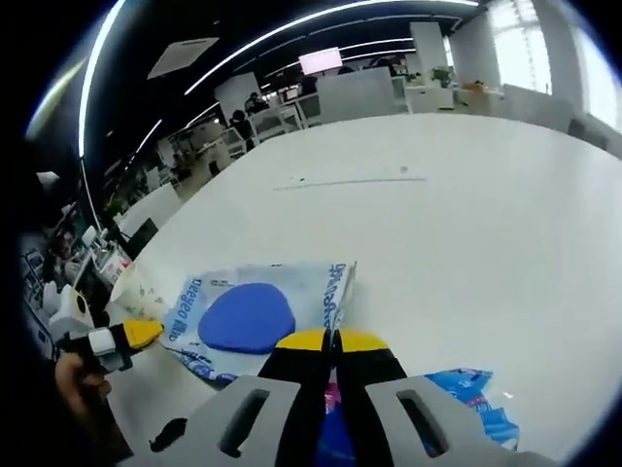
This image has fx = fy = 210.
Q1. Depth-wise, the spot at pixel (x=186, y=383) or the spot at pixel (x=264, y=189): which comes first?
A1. The spot at pixel (x=186, y=383), by the look of it.

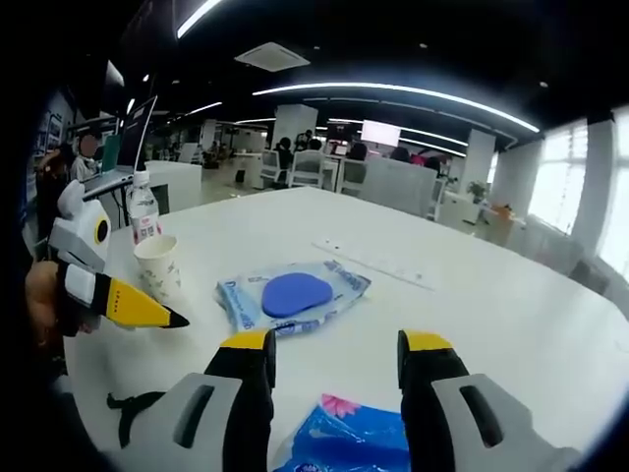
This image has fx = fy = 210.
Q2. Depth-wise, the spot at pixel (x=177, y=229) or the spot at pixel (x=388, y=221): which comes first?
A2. The spot at pixel (x=177, y=229), by the look of it.

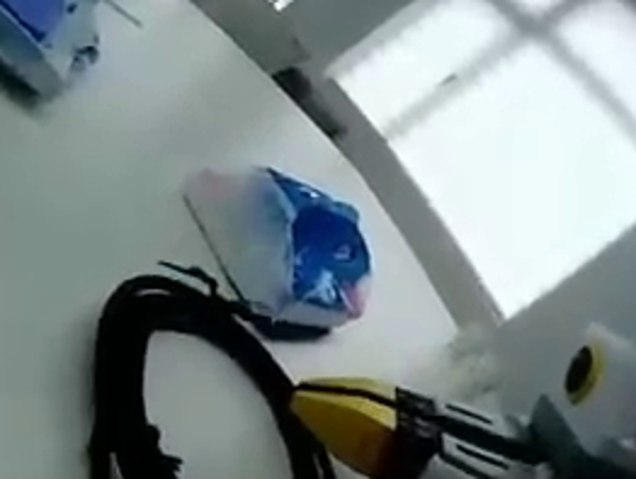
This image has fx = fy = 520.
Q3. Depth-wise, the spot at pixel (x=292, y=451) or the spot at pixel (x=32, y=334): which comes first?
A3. The spot at pixel (x=32, y=334), by the look of it.

